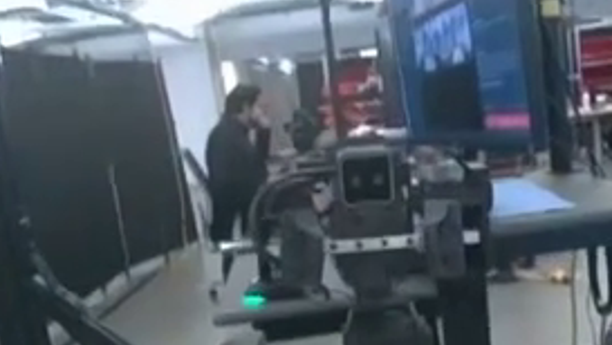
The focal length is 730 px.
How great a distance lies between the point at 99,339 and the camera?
736 mm

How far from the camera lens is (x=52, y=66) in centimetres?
481.4

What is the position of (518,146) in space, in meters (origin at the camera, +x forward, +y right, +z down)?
(1.052, 0.313, -0.037)

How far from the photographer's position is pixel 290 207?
0.60 m

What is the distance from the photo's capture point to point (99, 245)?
16.252 ft

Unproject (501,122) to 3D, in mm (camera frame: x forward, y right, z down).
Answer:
(1105, 299, -77)

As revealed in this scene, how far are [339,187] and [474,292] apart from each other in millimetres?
550

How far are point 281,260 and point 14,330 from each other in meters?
0.33

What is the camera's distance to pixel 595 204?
46.43 inches

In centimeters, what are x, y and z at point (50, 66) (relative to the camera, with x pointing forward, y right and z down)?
(479.9, -159.4, -65.9)

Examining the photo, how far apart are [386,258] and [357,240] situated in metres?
0.03

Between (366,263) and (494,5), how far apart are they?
63.4cm

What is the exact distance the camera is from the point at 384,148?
0.60 m

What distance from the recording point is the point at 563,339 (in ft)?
10.51

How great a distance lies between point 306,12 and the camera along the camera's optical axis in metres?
5.16

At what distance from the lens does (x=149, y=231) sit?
17.561 ft

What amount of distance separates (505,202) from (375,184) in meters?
0.75

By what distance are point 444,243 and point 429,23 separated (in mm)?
893
